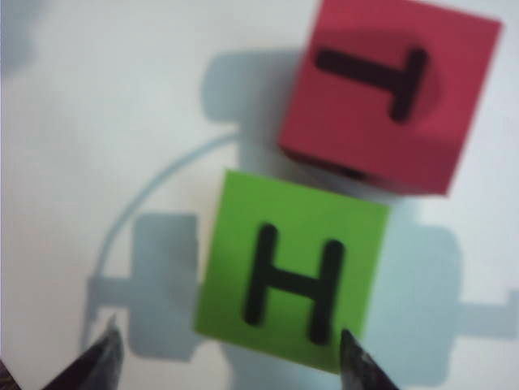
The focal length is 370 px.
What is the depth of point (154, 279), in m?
0.170
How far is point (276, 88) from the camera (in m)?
0.161
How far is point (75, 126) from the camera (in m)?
0.176
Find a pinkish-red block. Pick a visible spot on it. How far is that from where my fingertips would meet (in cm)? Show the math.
Where the fingertips would meet: at (229, 337), depth ~ 9.6 cm
Pinkish-red block: at (389, 93), depth ~ 10.7 cm
Forward = object depth - fingertip depth = 10.7 - 9.6 = 1.1 cm
Right of the fingertips ~ 4.5 cm
Down from the fingertips ~ -6.6 cm
Straight-line distance = sqrt(forward**2 + right**2 + down**2) = sqrt(1.1**2 + 4.5**2 + (-6.6)**2) = 8.1 cm
